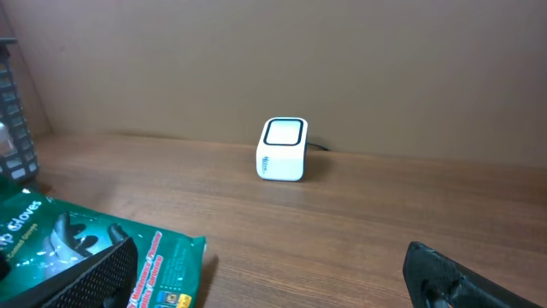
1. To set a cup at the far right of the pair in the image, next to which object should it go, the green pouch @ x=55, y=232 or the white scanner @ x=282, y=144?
the white scanner
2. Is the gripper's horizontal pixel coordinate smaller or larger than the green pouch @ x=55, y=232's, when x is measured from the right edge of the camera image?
smaller
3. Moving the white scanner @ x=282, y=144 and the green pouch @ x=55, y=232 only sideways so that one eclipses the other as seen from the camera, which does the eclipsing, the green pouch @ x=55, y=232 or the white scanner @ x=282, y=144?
the green pouch
